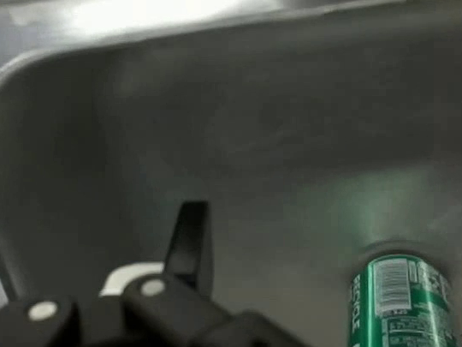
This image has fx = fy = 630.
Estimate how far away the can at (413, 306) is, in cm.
29.6
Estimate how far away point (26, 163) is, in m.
0.23
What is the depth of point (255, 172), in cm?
31.2
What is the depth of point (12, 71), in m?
0.19
